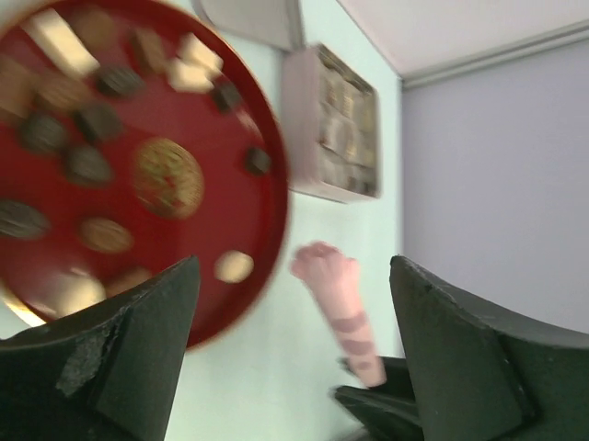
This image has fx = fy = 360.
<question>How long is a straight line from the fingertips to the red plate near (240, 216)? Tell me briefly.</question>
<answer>0.253 meters.</answer>
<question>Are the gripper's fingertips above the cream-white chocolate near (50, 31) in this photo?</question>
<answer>No.</answer>
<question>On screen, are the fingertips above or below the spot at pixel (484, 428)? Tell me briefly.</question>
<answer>In the picture, the fingertips are above the spot at pixel (484, 428).</answer>
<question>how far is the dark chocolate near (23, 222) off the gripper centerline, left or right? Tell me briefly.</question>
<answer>Should be 0.172 meters left.</answer>
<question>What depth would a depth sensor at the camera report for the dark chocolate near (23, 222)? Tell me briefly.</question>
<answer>The camera is 0.225 meters from the dark chocolate near (23, 222).</answer>
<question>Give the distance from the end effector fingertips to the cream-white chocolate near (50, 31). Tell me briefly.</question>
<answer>That's about 0.242 meters.</answer>
